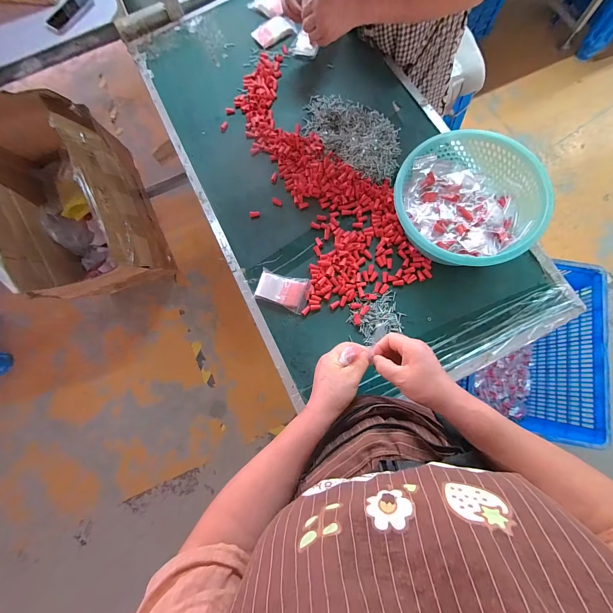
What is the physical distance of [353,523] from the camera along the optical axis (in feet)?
0.65

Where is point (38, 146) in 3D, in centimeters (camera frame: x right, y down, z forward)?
(-111.2, -66.1, 119.8)

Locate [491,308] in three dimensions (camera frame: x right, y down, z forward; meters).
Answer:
(0.381, 0.005, 0.583)

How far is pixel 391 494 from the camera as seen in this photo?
0.700 feet

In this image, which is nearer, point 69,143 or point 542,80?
point 69,143

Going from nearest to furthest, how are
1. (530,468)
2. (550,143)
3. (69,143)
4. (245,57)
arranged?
(530,468) → (245,57) → (69,143) → (550,143)

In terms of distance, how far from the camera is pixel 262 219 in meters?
0.68

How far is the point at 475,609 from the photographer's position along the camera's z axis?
5.94 inches

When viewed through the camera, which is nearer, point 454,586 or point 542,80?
point 454,586

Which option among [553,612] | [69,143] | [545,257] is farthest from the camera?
[69,143]

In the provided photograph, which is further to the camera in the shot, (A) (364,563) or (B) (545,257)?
(B) (545,257)

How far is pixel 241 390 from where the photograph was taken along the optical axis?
1.30 metres

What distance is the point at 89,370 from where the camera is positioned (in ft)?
4.53

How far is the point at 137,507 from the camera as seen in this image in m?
1.21

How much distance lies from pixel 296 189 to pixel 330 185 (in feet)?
0.26

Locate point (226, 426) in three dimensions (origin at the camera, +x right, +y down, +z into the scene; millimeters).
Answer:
(-365, 549, 1285)

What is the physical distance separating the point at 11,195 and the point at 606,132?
277.9 centimetres

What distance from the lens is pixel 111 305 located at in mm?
1430

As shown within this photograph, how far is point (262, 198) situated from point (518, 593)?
71.2 centimetres

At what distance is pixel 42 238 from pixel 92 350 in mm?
547

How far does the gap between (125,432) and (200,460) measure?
42.0 centimetres

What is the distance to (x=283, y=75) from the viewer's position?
0.75 m

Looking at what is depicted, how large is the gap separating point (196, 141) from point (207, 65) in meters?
0.24
